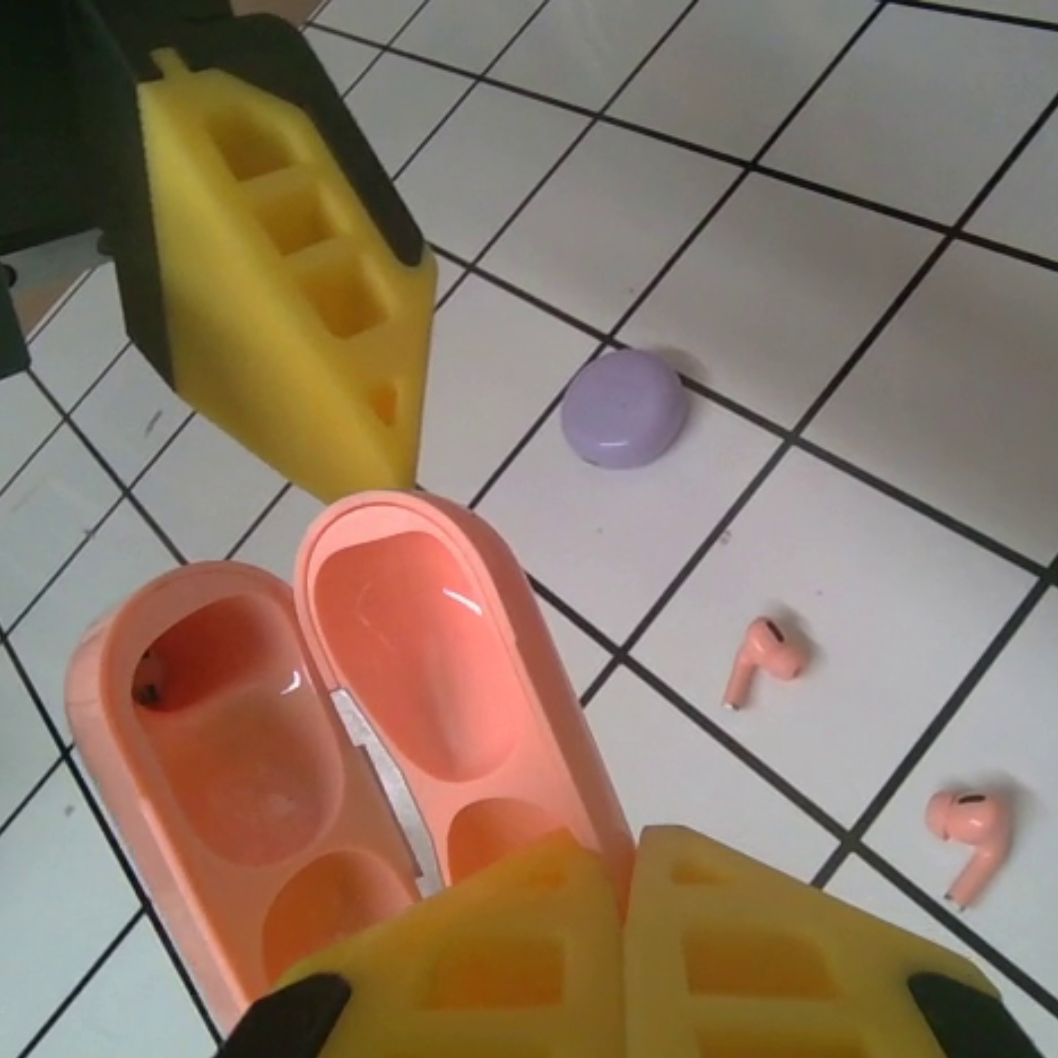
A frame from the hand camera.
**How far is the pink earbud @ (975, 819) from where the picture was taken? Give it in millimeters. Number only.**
239

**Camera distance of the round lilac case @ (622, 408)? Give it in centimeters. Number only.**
34.0

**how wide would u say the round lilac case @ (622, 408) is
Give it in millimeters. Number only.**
50

